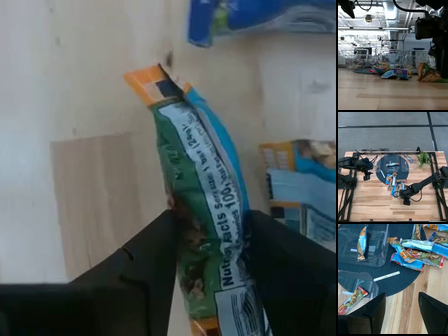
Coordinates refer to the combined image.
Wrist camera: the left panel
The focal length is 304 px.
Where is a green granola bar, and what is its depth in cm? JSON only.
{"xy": [201, 201], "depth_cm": 9.1}
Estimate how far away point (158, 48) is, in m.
0.117
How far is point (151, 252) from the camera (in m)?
0.072
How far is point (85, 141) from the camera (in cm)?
12.6
